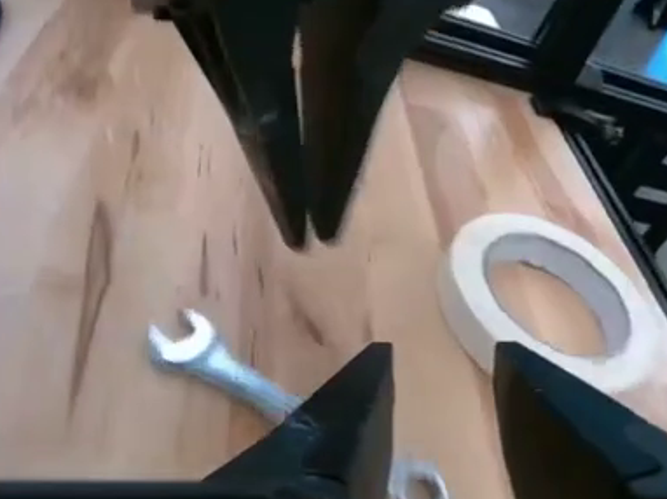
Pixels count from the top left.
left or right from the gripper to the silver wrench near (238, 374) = left
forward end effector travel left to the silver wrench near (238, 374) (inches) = 3.3
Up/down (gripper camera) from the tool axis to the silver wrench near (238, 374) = down
